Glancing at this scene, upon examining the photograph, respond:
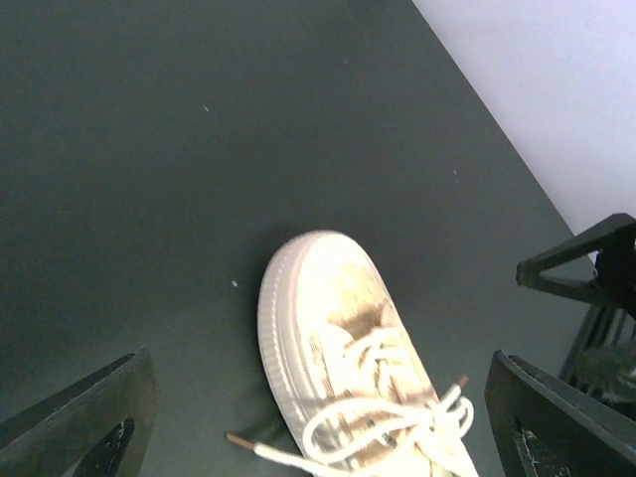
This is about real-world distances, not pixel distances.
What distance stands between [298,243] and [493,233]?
0.325 metres

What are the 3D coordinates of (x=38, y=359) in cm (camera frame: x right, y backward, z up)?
(-14.2, -19.5, -5.9)

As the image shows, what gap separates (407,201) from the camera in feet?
1.384

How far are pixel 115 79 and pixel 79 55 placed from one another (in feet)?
0.090

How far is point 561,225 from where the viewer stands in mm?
620

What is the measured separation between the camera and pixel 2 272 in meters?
0.202

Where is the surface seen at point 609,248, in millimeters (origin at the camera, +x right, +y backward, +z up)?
(191, -253, -5)

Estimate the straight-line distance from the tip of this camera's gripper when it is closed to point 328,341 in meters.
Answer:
0.144

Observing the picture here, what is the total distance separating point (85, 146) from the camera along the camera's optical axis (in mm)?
254

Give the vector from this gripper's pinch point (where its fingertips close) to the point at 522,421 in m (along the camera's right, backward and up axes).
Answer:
(0.041, 0.016, -0.004)

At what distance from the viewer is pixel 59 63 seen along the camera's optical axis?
10.54 inches

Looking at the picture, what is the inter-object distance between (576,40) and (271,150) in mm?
543

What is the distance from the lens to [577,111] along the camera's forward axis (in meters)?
0.612

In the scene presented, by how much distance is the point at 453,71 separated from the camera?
641 millimetres

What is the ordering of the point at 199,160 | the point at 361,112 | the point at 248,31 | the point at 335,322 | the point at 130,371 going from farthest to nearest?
the point at 361,112 → the point at 248,31 → the point at 199,160 → the point at 335,322 → the point at 130,371

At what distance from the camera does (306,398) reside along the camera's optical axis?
23.0 cm

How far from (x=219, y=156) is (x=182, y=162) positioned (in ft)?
0.103

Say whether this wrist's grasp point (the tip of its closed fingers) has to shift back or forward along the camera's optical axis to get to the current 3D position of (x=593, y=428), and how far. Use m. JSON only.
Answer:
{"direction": "back", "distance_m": 0.036}

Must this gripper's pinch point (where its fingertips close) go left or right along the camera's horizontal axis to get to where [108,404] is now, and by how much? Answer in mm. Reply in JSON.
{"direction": "left", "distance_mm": 41}

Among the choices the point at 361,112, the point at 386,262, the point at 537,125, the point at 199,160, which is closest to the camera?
the point at 199,160

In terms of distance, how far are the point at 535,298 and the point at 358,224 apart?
27.6cm

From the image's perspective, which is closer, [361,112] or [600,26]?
[361,112]

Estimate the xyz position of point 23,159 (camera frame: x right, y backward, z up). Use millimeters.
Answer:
(-176, -230, 49)

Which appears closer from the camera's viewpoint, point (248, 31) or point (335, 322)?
point (335, 322)

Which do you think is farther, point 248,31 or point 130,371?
point 248,31

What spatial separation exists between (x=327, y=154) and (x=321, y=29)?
7.70 inches

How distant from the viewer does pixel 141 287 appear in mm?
237
